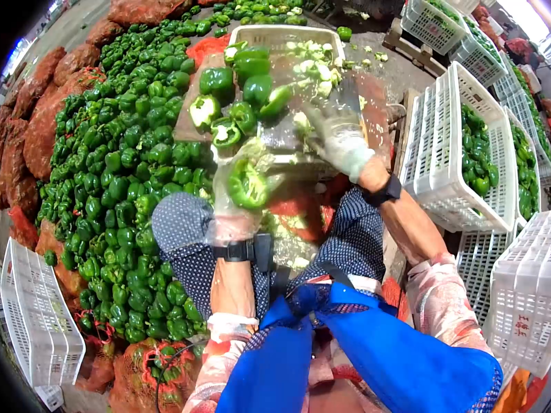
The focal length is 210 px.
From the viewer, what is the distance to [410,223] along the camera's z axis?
0.259 m

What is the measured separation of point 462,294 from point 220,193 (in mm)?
398

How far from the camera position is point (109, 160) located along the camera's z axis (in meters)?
0.543

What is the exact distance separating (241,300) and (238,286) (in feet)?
0.077

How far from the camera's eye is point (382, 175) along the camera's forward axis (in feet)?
0.911

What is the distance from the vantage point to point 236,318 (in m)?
0.308

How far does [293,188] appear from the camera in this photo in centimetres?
65.4

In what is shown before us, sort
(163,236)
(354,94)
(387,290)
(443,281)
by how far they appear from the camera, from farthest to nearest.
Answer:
(387,290) > (354,94) > (163,236) > (443,281)

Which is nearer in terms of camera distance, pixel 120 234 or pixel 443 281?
pixel 443 281

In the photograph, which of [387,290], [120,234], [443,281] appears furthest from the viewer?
[120,234]

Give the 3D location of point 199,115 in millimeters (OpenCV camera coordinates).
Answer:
(-170, -201, 419)

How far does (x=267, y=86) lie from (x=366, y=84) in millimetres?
303

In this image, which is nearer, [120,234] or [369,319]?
[369,319]

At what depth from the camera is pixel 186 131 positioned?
44.3 centimetres

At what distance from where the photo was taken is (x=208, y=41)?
70.6 cm

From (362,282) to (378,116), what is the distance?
0.419m

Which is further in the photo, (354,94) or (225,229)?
(354,94)

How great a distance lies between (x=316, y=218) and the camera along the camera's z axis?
28.08 inches

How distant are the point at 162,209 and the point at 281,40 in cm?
70.1

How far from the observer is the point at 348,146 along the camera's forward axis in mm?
285

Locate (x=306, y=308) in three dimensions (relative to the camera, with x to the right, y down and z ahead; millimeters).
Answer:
(52, 178, 336)

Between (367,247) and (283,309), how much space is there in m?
0.272

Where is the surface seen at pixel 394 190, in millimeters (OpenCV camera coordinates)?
(161, -23, 256)
